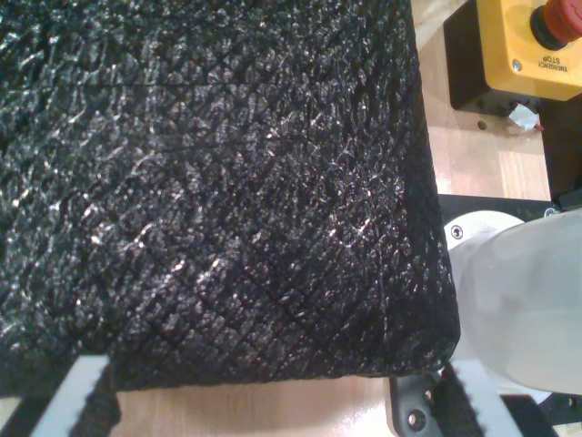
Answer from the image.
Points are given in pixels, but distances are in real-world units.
Prompt: What distance is there between the spot at pixel 474,228 and the spot at pixel 252,143? No need to be exact.
Response: Approximately 0.19 meters

Prompt: Give me the range from the camera to the spot at pixel 410,408. No need to be exact.
Response: Approximately 0.32 meters

Prompt: what is distance of the spot at pixel 252,143 to the camera
No need to be exact.
Response: Approximately 0.22 meters

Prompt: What's the range from the camera to the spot at pixel 256,229? No need to be exact.
Response: Approximately 0.21 meters

Prompt: Figure out whether the spot at pixel 150,221 or the spot at pixel 562,43 is nearer the camera.
Response: The spot at pixel 150,221

Prompt: So how far away from us is the spot at pixel 474,228 in this picture? No need to be exact.
Response: Approximately 0.35 meters

